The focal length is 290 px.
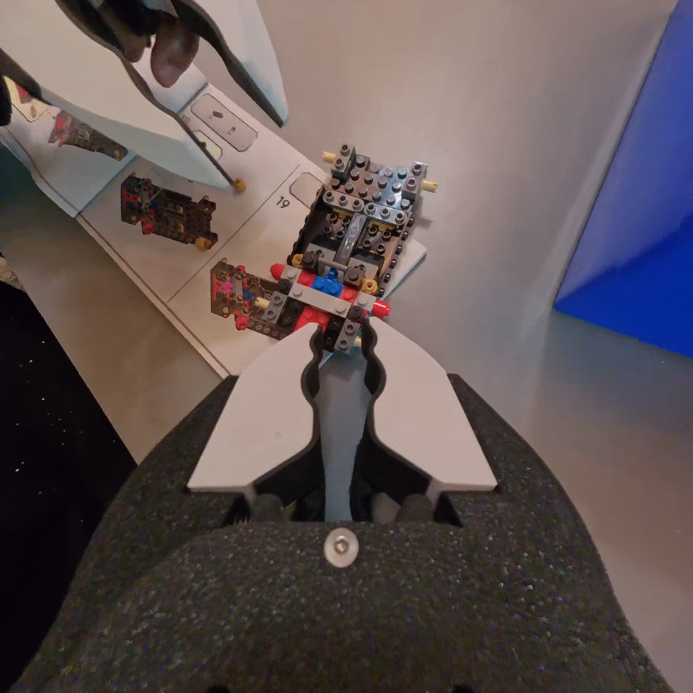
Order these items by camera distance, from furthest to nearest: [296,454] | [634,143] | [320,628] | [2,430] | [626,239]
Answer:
1. [2,430]
2. [634,143]
3. [626,239]
4. [296,454]
5. [320,628]

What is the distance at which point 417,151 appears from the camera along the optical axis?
0.555 feet

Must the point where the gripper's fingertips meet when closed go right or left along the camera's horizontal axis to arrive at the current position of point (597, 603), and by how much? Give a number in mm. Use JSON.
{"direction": "right", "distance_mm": 41}

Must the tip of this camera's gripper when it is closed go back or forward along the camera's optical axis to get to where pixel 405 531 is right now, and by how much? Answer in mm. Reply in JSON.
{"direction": "back", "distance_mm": 92}

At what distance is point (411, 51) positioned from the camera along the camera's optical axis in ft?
0.591

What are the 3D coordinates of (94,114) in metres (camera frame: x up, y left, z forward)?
(0.075, 0.081, 0.094)

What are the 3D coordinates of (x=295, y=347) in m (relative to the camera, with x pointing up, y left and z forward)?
(0.000, 0.019, 0.107)

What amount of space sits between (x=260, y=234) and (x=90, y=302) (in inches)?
4.62

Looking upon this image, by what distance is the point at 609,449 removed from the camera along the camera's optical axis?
13.2 cm

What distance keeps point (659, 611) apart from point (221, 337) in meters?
0.236

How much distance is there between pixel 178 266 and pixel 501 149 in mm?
199

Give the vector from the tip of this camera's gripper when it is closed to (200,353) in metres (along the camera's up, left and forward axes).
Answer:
(-0.014, 0.083, 0.023)

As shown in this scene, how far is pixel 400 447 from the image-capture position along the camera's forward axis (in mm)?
71

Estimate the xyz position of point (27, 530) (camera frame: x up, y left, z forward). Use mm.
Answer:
(-108, 187, 171)

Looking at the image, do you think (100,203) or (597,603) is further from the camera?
(100,203)

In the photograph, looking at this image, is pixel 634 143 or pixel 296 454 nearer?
pixel 296 454

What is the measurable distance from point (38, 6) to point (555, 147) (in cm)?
21.6

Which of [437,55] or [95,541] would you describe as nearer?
[95,541]

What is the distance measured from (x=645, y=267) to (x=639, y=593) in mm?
136

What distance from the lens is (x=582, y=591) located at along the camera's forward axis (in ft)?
0.156

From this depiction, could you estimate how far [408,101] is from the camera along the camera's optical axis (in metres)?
0.175

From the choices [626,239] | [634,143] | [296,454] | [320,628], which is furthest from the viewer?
[634,143]

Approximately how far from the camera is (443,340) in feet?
0.494

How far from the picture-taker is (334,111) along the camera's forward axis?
0.181m

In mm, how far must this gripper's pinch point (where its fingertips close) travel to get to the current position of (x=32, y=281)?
214

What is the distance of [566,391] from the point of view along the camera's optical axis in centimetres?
13.9

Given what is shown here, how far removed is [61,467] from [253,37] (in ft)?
0.812
